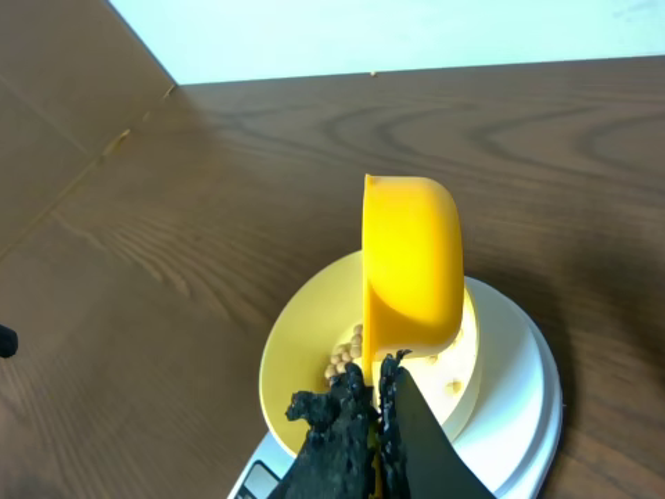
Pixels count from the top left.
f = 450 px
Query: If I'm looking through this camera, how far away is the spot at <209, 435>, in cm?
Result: Roughly 34.2 centimetres
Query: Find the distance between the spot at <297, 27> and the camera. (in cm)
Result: Roughly 58.3 centimetres
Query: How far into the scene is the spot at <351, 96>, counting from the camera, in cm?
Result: Roughly 55.6 centimetres
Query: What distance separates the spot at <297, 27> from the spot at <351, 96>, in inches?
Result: Roughly 4.8 inches
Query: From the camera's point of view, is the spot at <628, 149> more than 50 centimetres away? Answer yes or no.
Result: No
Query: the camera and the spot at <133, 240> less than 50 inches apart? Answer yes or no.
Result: Yes
